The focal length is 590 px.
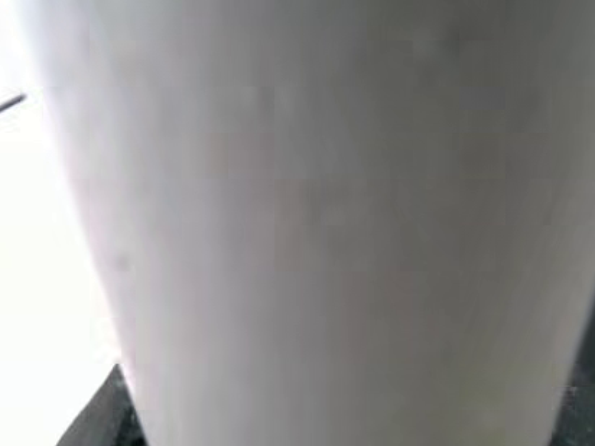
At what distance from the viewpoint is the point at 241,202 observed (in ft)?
0.14

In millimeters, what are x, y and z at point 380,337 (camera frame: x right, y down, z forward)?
(7, 9, 48)

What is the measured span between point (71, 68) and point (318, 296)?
0.083ft

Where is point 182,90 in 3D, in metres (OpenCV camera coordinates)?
(-0.008, -0.009, 0.040)

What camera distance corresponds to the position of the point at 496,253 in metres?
0.05

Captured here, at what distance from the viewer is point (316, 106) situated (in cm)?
4.0

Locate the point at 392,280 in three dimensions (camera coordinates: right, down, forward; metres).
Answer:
(0.007, 0.005, 0.046)

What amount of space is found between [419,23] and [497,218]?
1.6cm

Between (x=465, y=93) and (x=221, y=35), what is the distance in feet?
0.06

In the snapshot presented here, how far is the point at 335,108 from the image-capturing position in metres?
0.04

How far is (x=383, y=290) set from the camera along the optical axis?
0.05m

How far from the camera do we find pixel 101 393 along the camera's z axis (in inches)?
2.67

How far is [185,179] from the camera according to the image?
43 millimetres

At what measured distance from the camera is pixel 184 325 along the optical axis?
50mm

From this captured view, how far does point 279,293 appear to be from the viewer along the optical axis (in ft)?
0.15

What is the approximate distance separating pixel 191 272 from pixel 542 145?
0.03 meters
